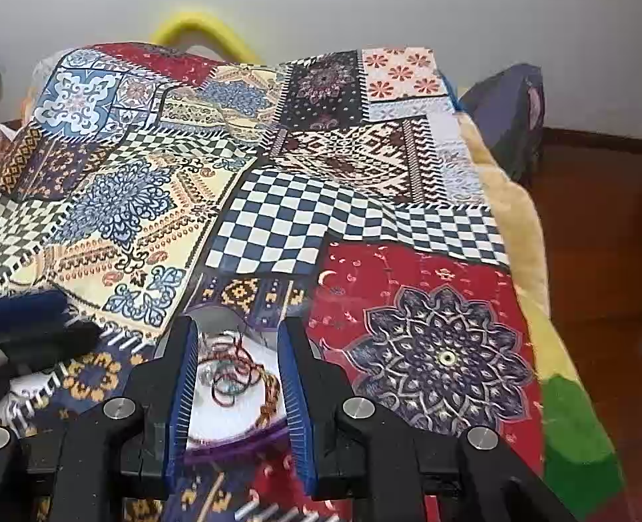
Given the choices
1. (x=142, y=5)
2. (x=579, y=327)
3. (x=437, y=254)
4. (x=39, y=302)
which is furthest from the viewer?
(x=142, y=5)

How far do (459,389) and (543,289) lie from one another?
270 mm

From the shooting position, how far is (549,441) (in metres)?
0.199

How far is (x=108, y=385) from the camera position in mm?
237

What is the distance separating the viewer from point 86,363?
0.248m

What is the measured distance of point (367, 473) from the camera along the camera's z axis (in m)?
0.068

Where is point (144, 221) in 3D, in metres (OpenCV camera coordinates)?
(-0.152, -0.033, 0.331)

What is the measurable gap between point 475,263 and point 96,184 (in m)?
0.369

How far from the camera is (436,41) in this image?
1250 mm

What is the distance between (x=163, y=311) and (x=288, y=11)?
1.230 metres

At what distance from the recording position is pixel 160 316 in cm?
28.0

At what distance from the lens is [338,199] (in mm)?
370

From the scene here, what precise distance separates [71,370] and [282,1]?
4.229ft

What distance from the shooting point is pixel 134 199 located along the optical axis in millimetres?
336

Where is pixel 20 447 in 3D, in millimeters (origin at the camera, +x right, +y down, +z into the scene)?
(-53, 37, 56)

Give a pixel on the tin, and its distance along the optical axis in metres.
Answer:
(237, 428), 0.195 metres

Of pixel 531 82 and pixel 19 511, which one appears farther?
pixel 531 82

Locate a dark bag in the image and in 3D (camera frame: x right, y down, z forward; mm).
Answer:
(507, 121), at (622, -424, 1178)

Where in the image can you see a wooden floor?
(630, 242)

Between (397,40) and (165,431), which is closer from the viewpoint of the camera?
(165,431)
